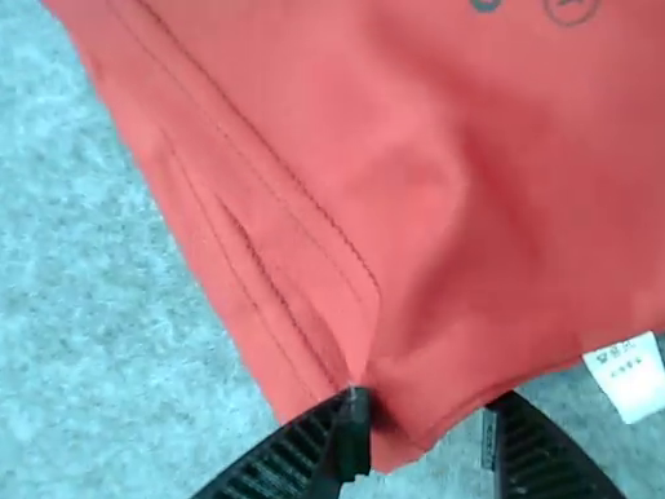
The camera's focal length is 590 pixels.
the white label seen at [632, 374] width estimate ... 0.6 inches
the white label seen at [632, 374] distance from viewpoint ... 5.5 inches
